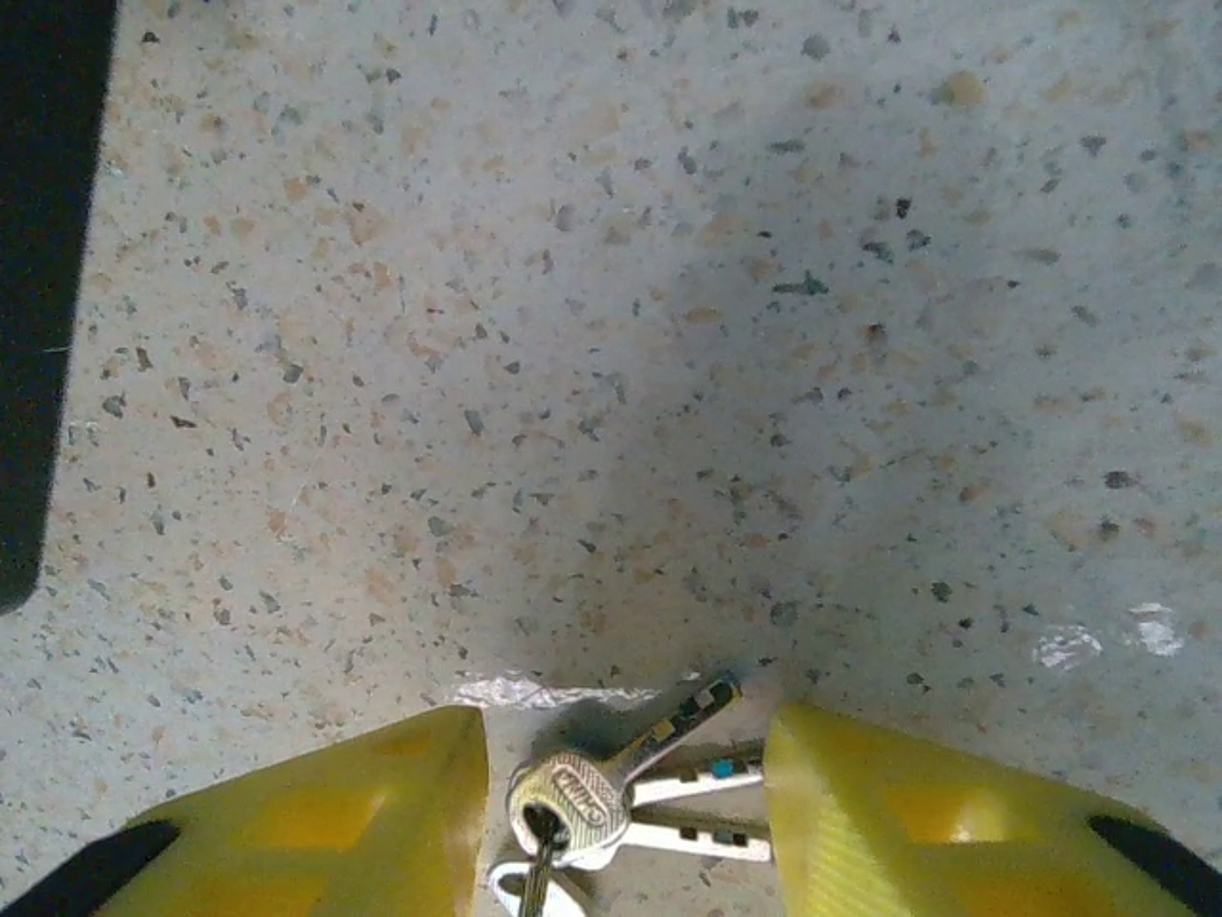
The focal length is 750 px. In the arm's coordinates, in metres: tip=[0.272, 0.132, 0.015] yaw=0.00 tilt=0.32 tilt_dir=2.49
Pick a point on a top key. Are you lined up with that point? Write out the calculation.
Top key: at (577, 799)
Going straight down, the gripper lands at: (638, 711)
Error right in the image ≈ -0.007 m
Error up in the image ≈ -0.010 m
Image right, in the arm's axes = (cos(yaw), sin(yaw)) = (cos(0.00), sin(0.00)) = (1.000, 0.000)
Image up, in the arm's axes = (-sin(yaw), cos(yaw)) = (0.000, 1.000)
Move = error right × image right + error up × image up = -0.007 × (1.000, 0.000) + (-0.010) × (0.000, 1.000) = (-0.007, -0.010) m
Goal = tip + move = (0.272, 0.132) + (-0.007, -0.010) = (0.265, 0.122) m
Length of the move = √((-0.007)² + (-0.010)²) = 0.012 m
Lined up (within 0.02 m)? 0.012 < 0.02, so yes
